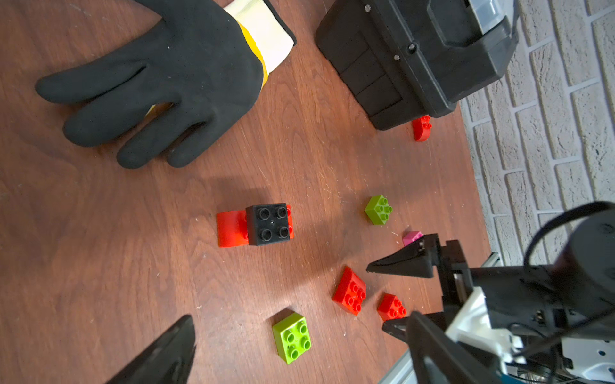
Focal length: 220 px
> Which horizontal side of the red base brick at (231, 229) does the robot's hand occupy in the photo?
right
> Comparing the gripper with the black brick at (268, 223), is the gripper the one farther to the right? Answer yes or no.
yes
